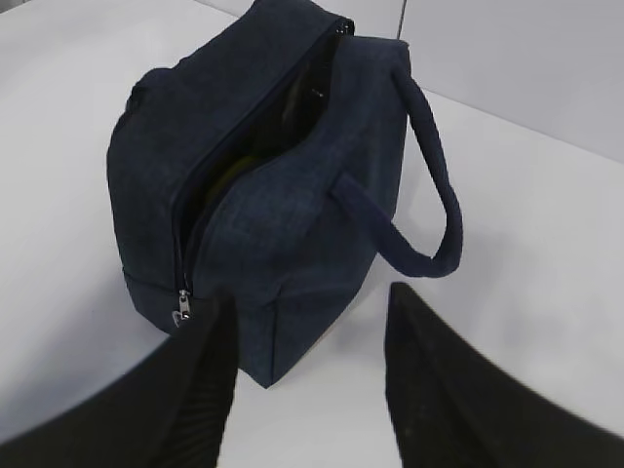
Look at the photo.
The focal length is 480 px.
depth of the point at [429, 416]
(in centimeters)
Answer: Around 8.3 centimeters
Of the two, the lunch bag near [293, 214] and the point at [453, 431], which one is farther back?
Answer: The lunch bag near [293, 214]
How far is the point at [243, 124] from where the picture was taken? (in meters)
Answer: Around 0.269 meters
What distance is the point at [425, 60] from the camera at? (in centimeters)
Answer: Around 55.9 centimeters
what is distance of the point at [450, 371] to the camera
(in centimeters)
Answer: Around 8.0 centimeters
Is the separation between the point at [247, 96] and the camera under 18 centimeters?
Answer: No
